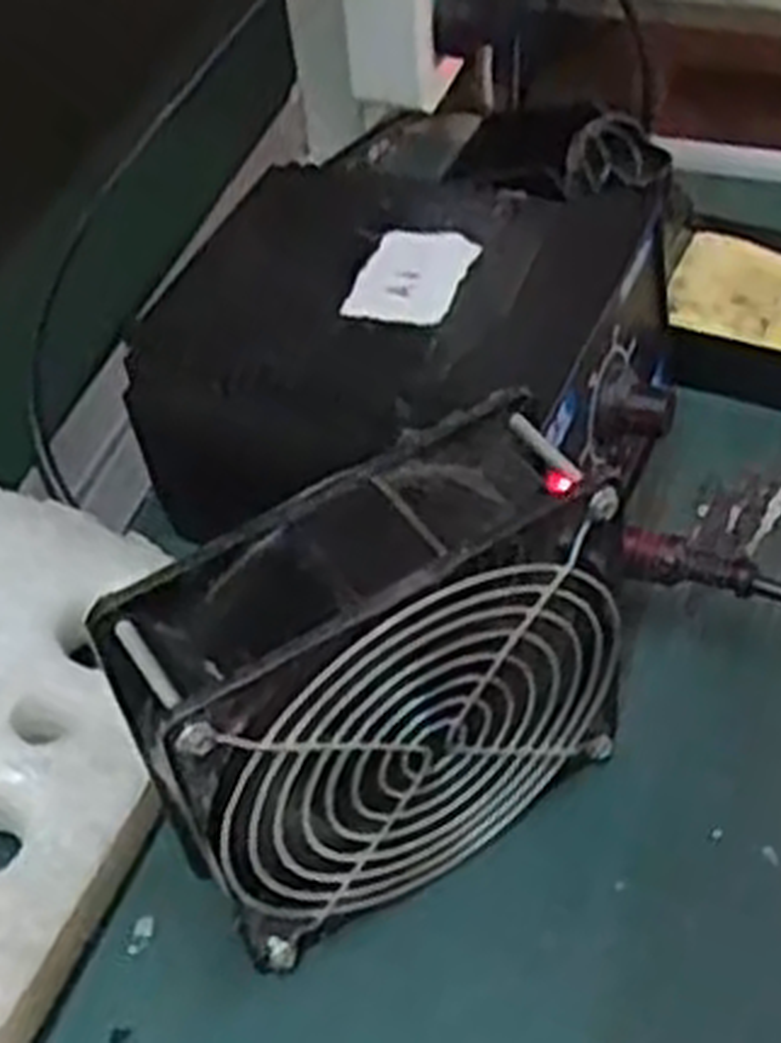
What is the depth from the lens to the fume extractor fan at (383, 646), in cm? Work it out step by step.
Edge pixels: (133, 739), (618, 481)
Physical span across the line of sight ≈ 13.9 cm
Apparent span = √((618 - 133)² + (739 - 481)²) = 549 px
Focal length ≈ 1380 px
Distance = focal length × physical span / apparent span = 1380 × 13.9 / 549 = 34.9 cm
